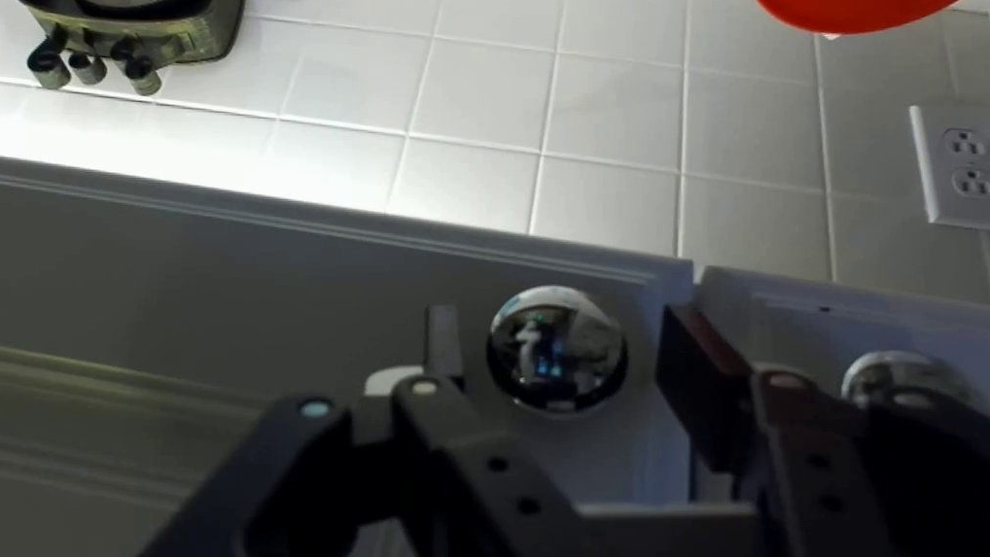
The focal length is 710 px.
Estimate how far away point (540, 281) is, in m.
0.188
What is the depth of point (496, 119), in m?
0.612
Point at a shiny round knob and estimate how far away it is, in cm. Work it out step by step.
Location: (557, 354)
Endpoints: (488, 349), (625, 349)
Size in pixels = 625 - 488 = 137 px
Real size ≈ 3.3 cm
Distance from the camera = focal length · real size / size in pixels = 710 · 3.3 / 137 = 17.1 cm
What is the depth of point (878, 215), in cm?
55.2
